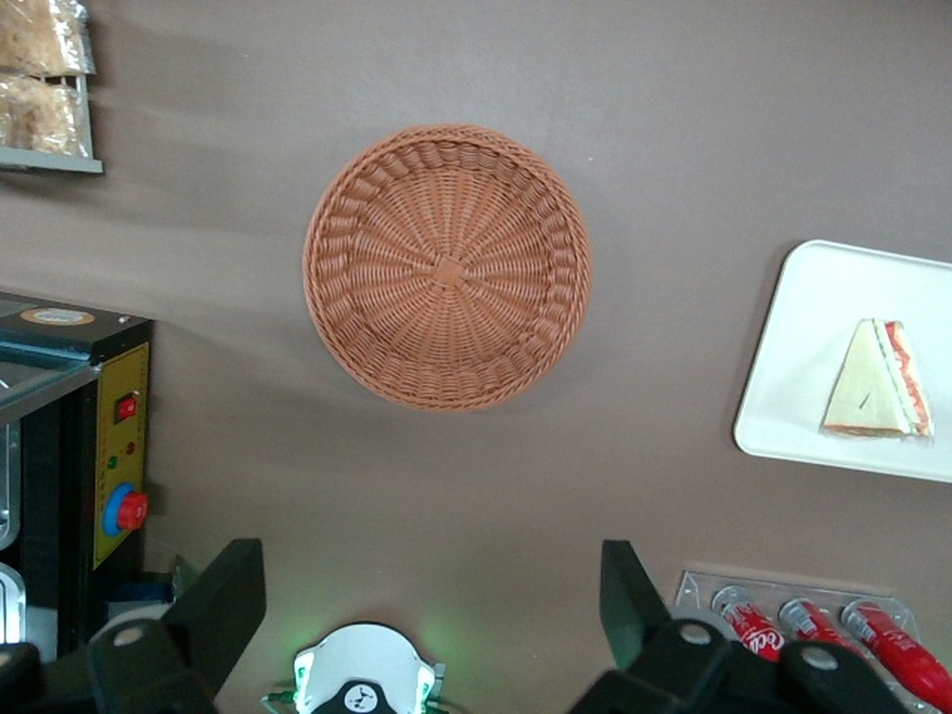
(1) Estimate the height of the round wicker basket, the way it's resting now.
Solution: Around 5.8 cm.
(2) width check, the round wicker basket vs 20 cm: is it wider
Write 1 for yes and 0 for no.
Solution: 1
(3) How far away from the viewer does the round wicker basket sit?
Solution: Around 62.8 cm.
